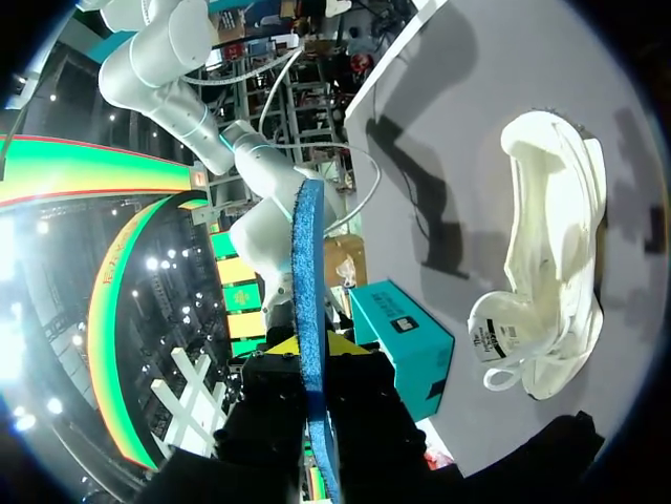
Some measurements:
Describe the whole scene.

A gripper holds a thin blue item above a grey table, where a white shoe lies next to a teal box. A white robot arm with cables stands nearby. Behind it is a large indoor space with bright ceiling lights, green and yellow panels and cluttered equipment.

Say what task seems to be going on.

The robot seems to be handling a blue insole, perhaps to put it into the white shoe.

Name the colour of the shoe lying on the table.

The shoe is white.

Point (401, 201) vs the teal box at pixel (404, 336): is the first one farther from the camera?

Yes

